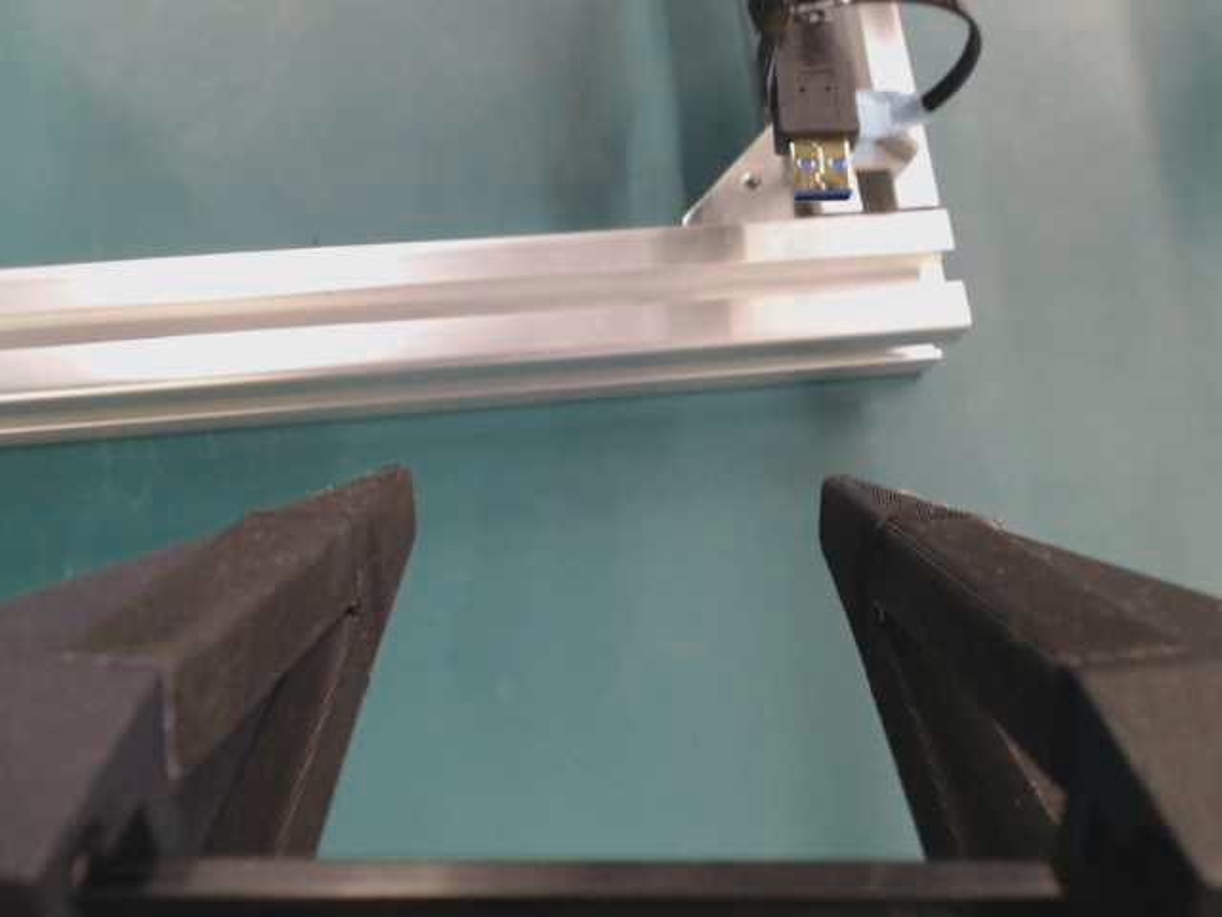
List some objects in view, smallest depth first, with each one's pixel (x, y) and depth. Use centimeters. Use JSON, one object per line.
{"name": "black USB connector", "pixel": [814, 94], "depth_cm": 24.4}
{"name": "silver metal bracket", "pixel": [747, 291], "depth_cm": 27.4}

